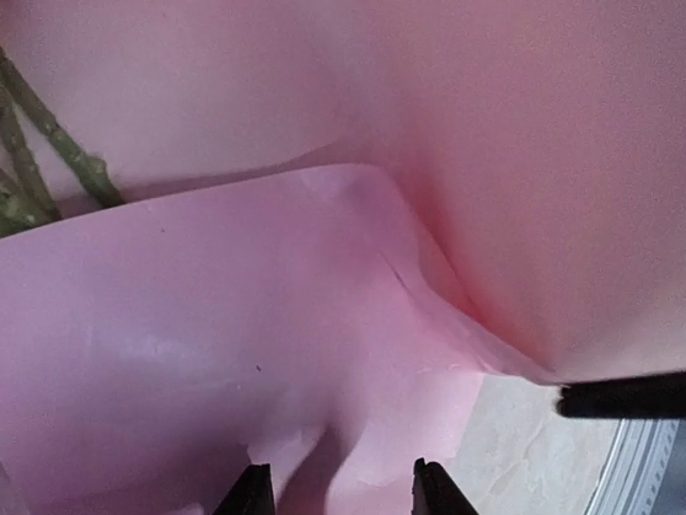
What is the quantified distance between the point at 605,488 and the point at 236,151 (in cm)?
26.5

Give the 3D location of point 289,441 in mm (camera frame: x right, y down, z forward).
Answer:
(-13, 46, 102)

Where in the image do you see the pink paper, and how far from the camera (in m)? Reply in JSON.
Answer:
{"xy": [191, 342], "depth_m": 0.092}

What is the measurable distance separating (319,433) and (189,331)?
4.3 cm

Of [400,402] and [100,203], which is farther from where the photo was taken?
[400,402]

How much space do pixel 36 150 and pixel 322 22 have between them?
88mm

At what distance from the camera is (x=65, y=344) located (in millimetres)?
79

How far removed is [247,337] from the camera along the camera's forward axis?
3.89 inches

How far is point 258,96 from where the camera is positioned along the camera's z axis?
0.354 ft

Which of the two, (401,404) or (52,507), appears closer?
(52,507)

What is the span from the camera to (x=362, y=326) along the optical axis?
0.117 meters

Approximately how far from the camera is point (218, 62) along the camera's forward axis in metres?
0.103

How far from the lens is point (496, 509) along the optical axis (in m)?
0.148

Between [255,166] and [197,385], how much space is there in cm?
5.5

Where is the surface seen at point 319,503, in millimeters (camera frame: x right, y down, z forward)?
(-6, 67, 105)

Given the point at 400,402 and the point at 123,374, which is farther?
the point at 400,402

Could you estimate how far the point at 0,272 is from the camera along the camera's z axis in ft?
0.237

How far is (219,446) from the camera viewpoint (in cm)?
9.3
